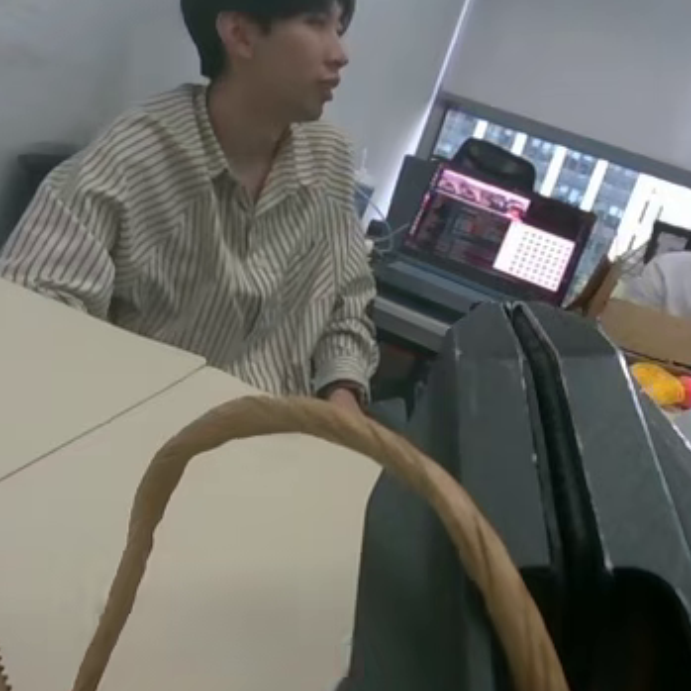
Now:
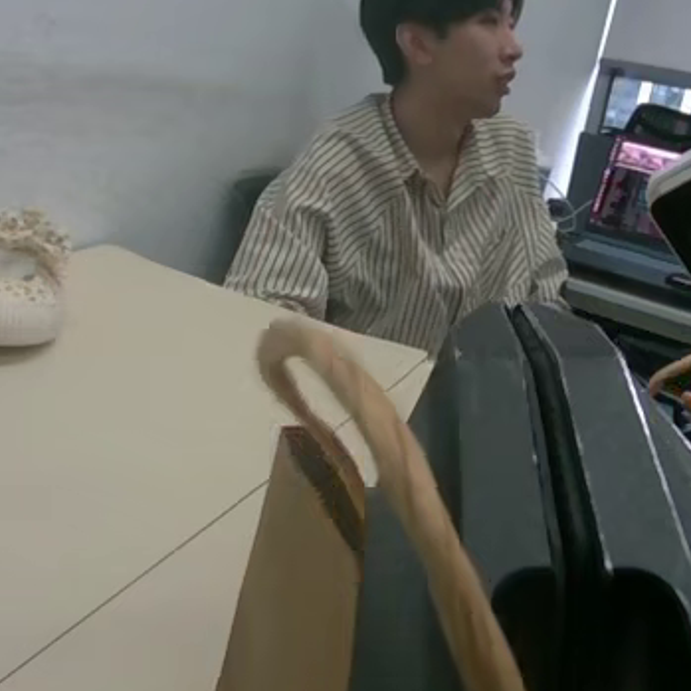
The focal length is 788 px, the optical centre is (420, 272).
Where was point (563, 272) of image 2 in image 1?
[371, 290]
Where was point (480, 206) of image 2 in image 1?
[289, 215]
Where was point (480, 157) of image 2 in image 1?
[295, 164]
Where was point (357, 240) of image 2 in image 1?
[153, 235]
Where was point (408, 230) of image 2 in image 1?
[211, 231]
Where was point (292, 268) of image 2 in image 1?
[73, 257]
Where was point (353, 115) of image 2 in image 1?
[164, 103]
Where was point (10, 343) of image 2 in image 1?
out of view
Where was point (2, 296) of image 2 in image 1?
out of view
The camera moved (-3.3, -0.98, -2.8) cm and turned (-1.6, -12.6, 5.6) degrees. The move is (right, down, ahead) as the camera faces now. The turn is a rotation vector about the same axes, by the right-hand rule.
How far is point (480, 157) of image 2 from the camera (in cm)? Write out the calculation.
In image 1: (295, 164)
Lens distortion: small
Corrected for the turn = (295, 164) rotated by (1.6, 12.6, -5.6) degrees = (458, 147)
Shift in x = 458 - 480 = -22 px
Pixels from centre = 458 - 420 = 38 px
Depth = (focal length * move right - pixels from centre * move ahead) / shift = (788 * (-3.3) - 38 * (-2.8)) / (-22) = (-2600.4 - (-106.4)) / (-22) = -2494 / (-22) = 113.4 cm
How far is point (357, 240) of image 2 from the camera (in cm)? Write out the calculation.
In image 1: (153, 235)
Lens distortion: small
Corrected for the turn = (153, 235) rotated by (1.6, 12.6, -5.6) degrees = (332, 232)
Shift in x = 332 - 357 = -25 px
Pixels from centre = 332 - 420 = -88 px
Depth = (focal length * move right - pixels from centre * move ahead) / shift = (788 * (-3.3) - (-88) * (-2.8)) / (-25) = (-2600.4 - 246.4) / (-25) = -2846.8 / (-25) = 113.9 cm
